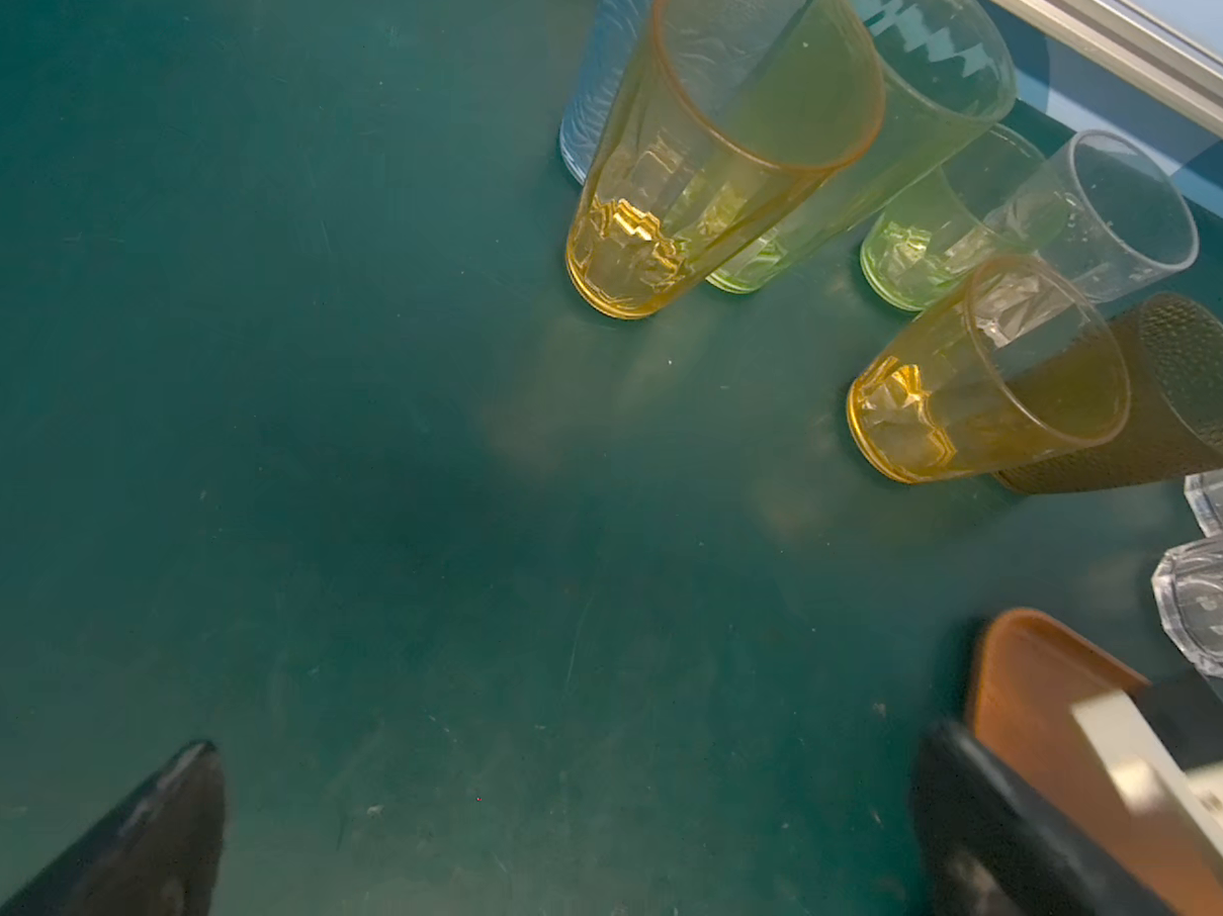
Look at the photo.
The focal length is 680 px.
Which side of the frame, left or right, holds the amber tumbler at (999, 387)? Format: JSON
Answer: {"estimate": "right"}
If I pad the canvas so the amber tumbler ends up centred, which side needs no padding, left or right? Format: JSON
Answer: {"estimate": "left"}
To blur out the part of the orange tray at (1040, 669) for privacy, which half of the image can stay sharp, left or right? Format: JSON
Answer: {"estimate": "left"}
